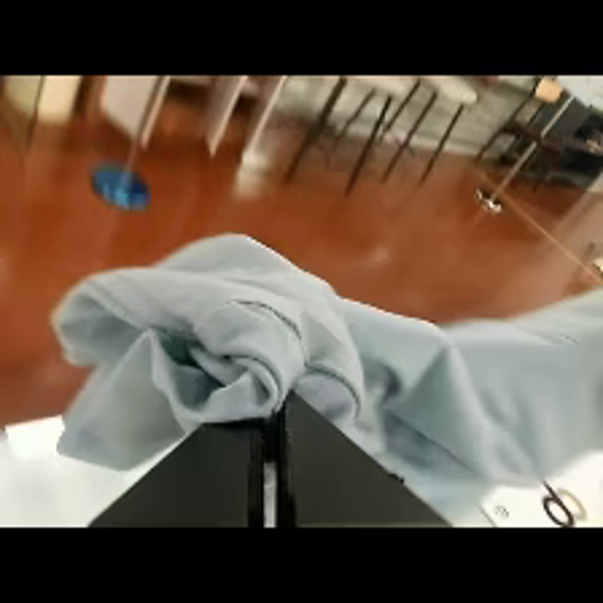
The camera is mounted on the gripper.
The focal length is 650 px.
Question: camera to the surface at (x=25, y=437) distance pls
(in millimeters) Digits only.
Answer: 737

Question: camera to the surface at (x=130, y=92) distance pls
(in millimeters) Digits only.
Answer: 2148

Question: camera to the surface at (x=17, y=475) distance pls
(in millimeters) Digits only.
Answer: 702

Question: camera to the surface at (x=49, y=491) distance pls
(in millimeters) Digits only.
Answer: 707

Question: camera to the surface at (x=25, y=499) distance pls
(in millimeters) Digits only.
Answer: 689

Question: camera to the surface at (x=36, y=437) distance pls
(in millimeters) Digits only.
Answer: 743

